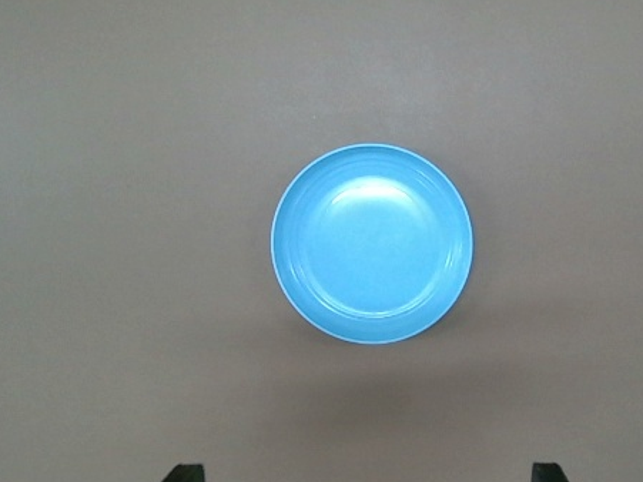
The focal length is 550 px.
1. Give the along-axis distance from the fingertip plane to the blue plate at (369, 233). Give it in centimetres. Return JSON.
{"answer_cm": 39.9}
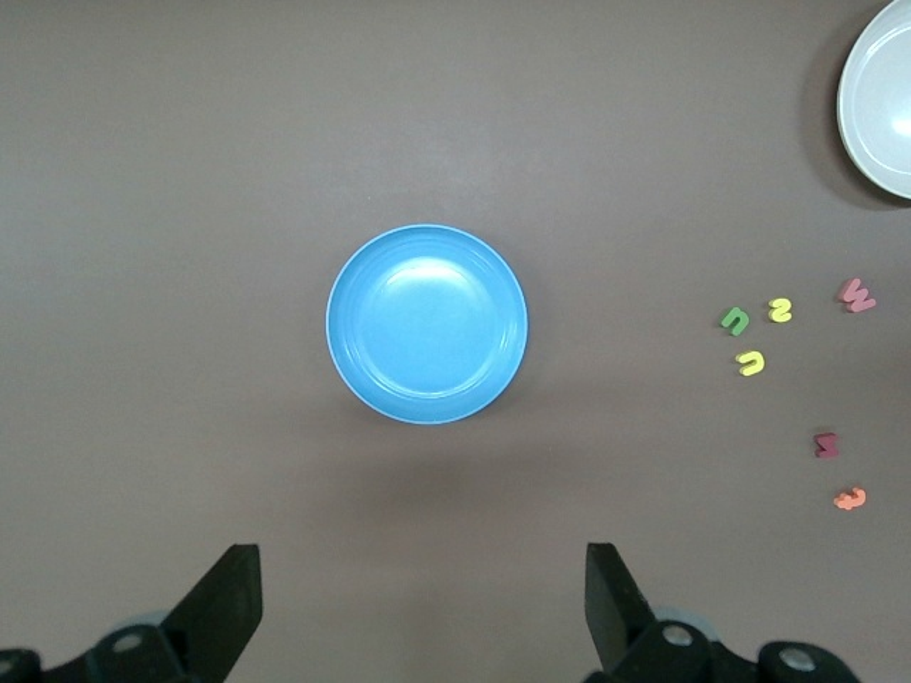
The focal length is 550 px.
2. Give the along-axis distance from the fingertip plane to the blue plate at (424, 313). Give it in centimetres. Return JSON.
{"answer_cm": 39.9}
